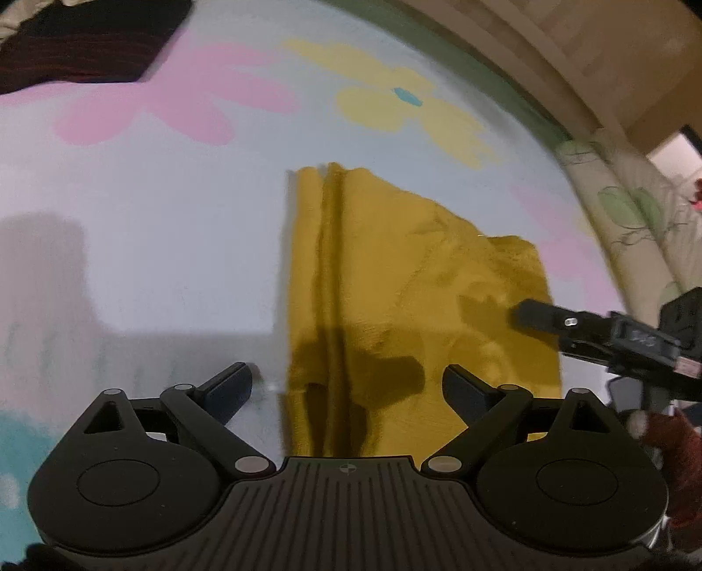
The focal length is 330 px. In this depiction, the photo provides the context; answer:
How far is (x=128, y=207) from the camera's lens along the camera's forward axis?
14.9 cm

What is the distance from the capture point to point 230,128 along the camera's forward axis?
0.694 feet

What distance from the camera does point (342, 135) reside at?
0.890 ft

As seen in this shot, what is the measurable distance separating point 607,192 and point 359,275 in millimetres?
726

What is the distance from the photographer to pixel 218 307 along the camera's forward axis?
0.153 meters

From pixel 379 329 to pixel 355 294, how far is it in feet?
0.076

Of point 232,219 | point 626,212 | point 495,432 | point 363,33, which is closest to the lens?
point 495,432

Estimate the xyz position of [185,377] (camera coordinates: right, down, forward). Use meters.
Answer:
(-0.074, 0.037, 0.130)

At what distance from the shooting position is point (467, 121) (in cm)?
45.0

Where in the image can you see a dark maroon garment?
(88, 39)

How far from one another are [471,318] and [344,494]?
0.180 metres

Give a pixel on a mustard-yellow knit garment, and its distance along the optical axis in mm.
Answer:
[395,286], 194 mm

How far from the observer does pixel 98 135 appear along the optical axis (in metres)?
0.153

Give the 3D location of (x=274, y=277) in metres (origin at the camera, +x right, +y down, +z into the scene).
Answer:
(-0.042, -0.009, 0.176)

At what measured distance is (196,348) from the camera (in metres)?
0.139

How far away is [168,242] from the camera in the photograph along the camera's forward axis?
0.506 ft

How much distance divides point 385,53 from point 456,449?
573mm

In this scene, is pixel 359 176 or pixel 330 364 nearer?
pixel 330 364

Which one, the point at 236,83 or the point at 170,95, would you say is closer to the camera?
the point at 170,95
